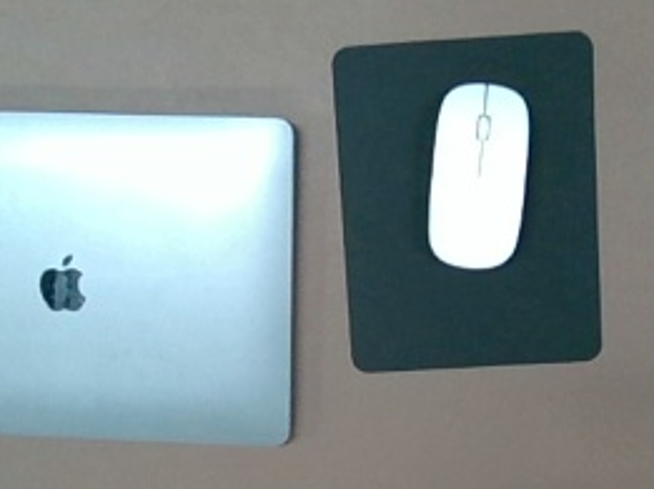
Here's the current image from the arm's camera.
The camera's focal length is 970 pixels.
how long is the thing, the mouse
Report lengths in centimetres. Roughly is fine.

approximately 11 cm

I need the width of the mouse. Report lengths in centimetres. Roughly is fine.

approximately 6 cm

I'd like the distance from the camera to the mouse. Report lengths in centimetres. Roughly is fine.

approximately 59 cm

